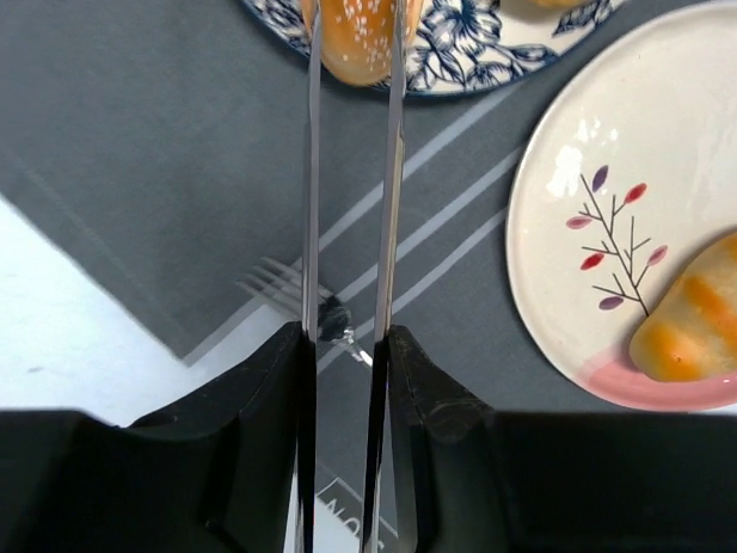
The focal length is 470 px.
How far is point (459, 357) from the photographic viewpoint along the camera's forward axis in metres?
0.26

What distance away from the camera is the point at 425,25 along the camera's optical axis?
21.5cm

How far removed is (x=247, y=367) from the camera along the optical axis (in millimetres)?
105

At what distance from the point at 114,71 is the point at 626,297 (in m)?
0.28

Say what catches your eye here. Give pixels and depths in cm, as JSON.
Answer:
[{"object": "bread roll", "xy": [355, 48], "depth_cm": 18.1}]

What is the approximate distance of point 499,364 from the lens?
10.38 inches

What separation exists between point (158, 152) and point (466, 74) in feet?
0.50

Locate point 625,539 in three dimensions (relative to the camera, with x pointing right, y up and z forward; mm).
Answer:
(16, -16, 28)

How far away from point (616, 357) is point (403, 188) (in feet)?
0.50

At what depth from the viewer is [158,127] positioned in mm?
228

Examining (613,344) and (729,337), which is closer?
(729,337)

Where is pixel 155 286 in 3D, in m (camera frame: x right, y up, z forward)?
(-0.113, -0.005, 0.248)

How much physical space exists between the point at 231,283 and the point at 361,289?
69 mm

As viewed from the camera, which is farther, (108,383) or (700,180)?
(108,383)

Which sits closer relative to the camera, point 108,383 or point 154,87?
point 154,87

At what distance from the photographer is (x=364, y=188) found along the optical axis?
0.24m

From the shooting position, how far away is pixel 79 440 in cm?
3.6

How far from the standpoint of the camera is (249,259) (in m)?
0.24
